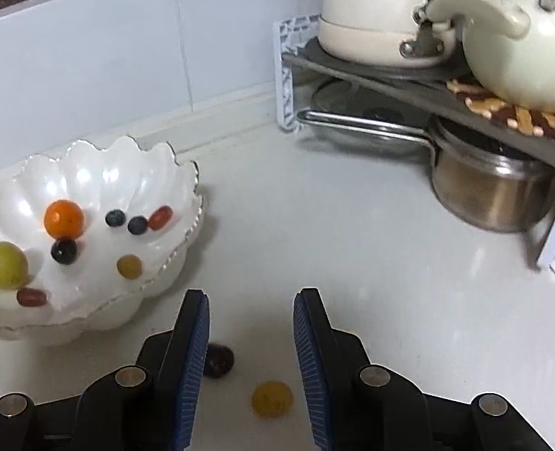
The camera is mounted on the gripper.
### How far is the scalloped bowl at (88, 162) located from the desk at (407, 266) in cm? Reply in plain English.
About 37.6 cm apart.

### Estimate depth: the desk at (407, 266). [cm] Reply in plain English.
36.5 cm from the camera.

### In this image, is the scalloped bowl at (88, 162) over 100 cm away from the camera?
no

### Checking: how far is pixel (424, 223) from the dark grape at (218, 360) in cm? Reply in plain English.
It comes to 25.9 cm.

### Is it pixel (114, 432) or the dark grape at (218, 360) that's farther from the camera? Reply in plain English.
It's the dark grape at (218, 360).

